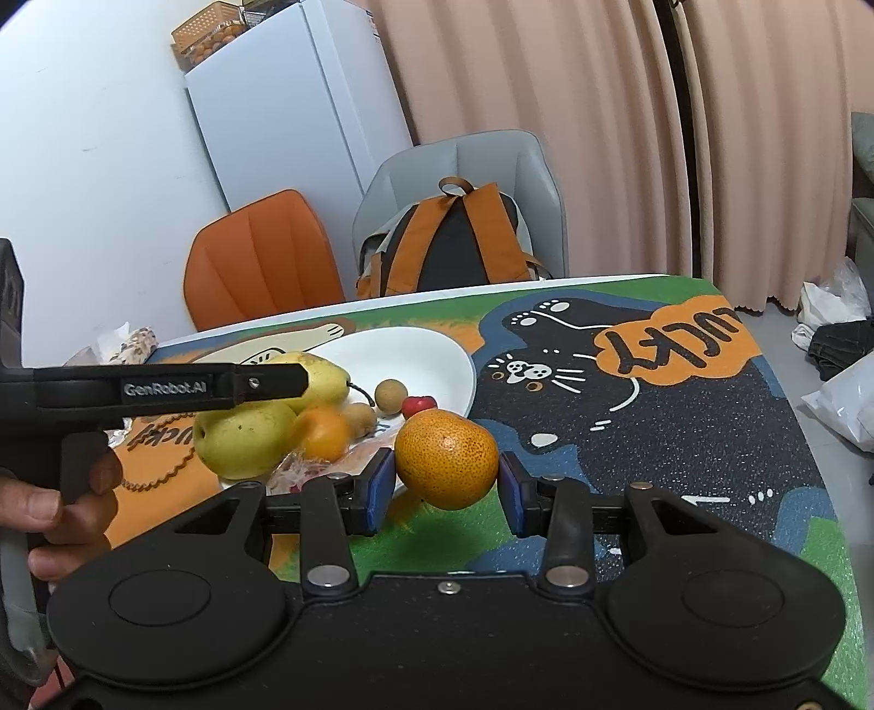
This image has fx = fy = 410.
Is the width of the orange at pixel (444,454) smaller than 8 centimeters? (Y/N)
Answer:
Y
In image coordinates, must the orange at pixel (444,454) move up or down to reach the white fridge at pixel (299,107)?
Answer:
up
versus the white fridge at pixel (299,107), is the brown round fruit at pixel (389,395) farther or closer in camera depth?
Answer:
closer
To end up at the white fridge at pixel (299,107), should the orange at pixel (444,454) be nudged left or right?
Answer:
left
would the brown round fruit at pixel (389,395) travel farther from the camera or closer to it on its way to the orange at pixel (444,454)?
Answer:
closer
